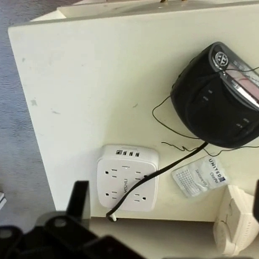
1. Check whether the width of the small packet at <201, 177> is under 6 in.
Yes
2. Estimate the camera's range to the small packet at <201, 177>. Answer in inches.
20.1 in or so.
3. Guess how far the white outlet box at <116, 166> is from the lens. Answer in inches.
Approximately 19.0 in.
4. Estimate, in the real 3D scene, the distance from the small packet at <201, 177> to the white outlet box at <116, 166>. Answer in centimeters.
Estimated: 14.6 cm.
